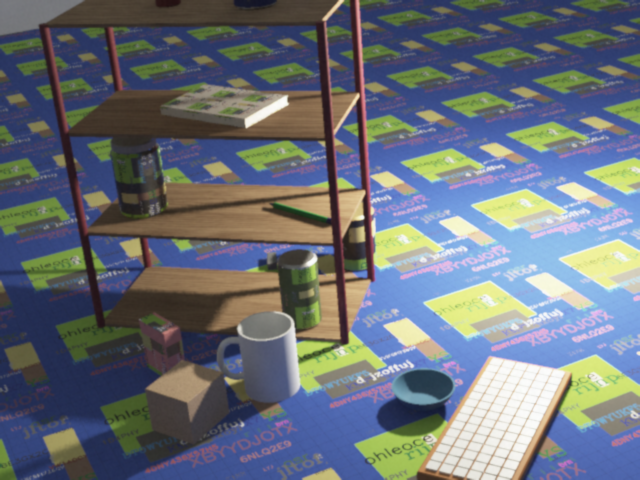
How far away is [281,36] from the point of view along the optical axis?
11.305ft

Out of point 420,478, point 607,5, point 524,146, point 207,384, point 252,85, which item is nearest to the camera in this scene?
point 420,478

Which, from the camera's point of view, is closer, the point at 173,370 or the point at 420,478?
the point at 420,478

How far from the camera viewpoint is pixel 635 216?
2.076 meters

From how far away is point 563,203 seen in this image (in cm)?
215.4

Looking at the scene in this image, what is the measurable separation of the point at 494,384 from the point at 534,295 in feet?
1.002

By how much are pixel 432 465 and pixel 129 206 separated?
696 millimetres

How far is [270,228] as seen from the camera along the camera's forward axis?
68.04 inches

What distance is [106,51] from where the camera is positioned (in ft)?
11.298

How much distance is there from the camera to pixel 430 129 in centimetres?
258.7

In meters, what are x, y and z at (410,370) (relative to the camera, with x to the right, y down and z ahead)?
(0.136, 0.196, 1.602)

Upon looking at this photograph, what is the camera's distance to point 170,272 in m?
1.999

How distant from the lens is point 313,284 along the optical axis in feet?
5.726

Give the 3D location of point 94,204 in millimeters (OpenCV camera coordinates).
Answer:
(-493, -78, 2331)

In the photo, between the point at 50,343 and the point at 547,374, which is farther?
the point at 50,343

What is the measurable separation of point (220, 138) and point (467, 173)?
846 millimetres

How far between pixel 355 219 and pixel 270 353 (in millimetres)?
422

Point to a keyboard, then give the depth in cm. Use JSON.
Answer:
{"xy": [497, 423], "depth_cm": 148.8}

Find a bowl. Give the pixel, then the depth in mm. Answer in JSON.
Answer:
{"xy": [423, 388], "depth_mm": 1597}
